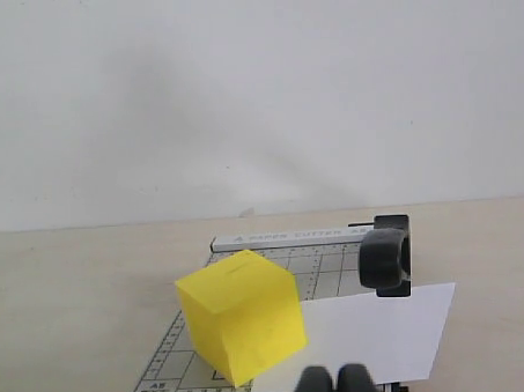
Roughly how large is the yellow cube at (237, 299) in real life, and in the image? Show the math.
Real size ≈ 8.4 cm
Endpoints: (220, 261), (269, 368)
Apparent size = sqrt((269 - 220)^2 + (368 - 261)^2) = 118 px
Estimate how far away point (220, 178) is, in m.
0.704
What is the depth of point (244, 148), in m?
0.679
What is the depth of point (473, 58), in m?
0.595
